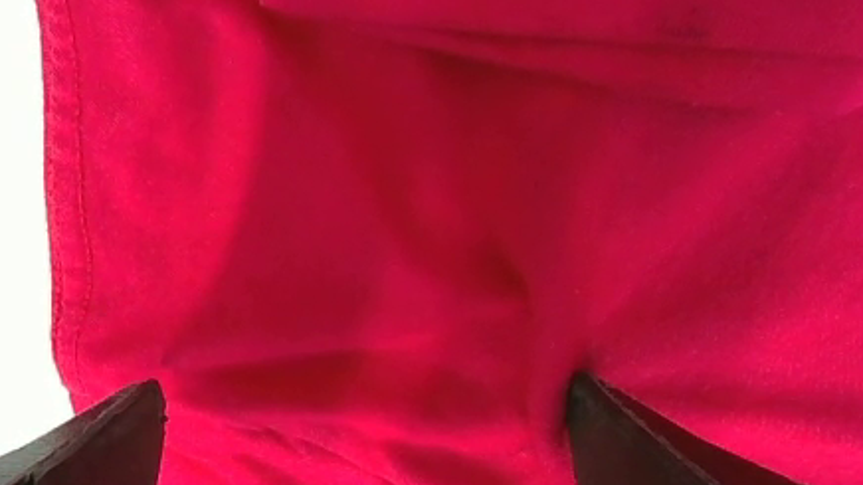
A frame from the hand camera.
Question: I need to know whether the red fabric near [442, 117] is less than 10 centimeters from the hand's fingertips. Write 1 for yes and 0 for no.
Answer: 1

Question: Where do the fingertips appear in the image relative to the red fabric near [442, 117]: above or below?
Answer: below

